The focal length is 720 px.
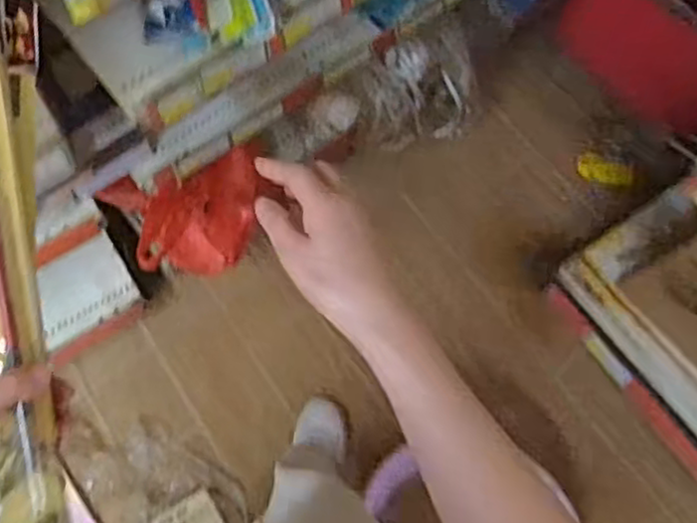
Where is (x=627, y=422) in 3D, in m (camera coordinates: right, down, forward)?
(0.486, 0.276, 1.480)

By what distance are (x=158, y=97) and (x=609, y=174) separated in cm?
108.4

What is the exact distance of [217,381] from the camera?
1.417 m

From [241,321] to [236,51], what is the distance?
2.339 ft

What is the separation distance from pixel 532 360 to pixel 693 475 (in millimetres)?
305

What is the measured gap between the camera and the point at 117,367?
1.387 metres

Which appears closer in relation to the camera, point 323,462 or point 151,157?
point 151,157

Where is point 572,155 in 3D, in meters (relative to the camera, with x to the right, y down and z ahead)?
(0.466, -0.235, 1.645)

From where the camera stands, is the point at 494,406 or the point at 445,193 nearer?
the point at 494,406

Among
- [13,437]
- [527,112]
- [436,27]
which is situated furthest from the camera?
[527,112]

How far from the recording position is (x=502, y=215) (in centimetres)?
164.7

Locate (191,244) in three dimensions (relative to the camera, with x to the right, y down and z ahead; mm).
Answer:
(-271, -29, 1222)

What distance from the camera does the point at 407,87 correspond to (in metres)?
1.410

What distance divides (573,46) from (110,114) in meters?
1.049

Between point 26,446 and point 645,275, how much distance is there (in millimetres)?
1186

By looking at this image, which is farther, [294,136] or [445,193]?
[445,193]

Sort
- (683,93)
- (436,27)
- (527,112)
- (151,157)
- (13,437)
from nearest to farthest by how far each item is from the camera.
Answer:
1. (13,437)
2. (151,157)
3. (436,27)
4. (683,93)
5. (527,112)

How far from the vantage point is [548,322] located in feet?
5.165

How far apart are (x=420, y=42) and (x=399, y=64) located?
5.6cm

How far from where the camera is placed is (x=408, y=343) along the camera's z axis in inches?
18.32

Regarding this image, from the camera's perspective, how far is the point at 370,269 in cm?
47.2

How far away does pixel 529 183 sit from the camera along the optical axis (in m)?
1.649

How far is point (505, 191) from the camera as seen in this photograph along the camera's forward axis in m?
1.653
